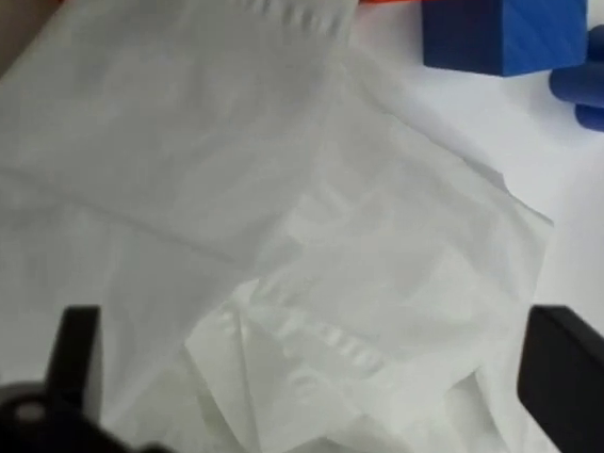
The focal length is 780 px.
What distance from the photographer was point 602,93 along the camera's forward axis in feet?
1.059

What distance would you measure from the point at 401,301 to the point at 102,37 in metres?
0.143

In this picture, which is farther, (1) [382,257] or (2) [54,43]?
(1) [382,257]

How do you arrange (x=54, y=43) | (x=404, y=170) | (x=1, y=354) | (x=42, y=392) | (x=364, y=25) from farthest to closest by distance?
(x=364, y=25)
(x=404, y=170)
(x=1, y=354)
(x=54, y=43)
(x=42, y=392)

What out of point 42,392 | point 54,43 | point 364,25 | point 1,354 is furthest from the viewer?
point 364,25

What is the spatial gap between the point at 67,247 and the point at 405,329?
130mm

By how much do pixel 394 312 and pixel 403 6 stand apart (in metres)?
0.123

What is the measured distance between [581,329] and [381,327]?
0.145m

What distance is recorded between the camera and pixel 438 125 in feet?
1.128

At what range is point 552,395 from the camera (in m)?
0.158

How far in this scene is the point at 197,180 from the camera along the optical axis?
0.808ft

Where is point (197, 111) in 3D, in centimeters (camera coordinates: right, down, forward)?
(-3.3, -3.6, 24.3)

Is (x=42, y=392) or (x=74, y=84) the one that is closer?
(x=42, y=392)

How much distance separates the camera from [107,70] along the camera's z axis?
0.774 ft

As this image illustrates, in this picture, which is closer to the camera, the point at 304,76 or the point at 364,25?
the point at 304,76

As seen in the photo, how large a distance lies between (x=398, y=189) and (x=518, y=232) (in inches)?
2.05

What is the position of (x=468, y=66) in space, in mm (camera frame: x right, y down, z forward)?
(59, -58, 302)

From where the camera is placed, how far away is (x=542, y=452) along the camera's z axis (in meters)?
0.403

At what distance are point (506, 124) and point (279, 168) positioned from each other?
13.9 cm

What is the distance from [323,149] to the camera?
0.879 ft

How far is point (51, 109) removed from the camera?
0.234 metres

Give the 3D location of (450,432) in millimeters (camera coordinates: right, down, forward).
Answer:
(60, 86, 340)

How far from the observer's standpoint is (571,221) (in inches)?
14.69
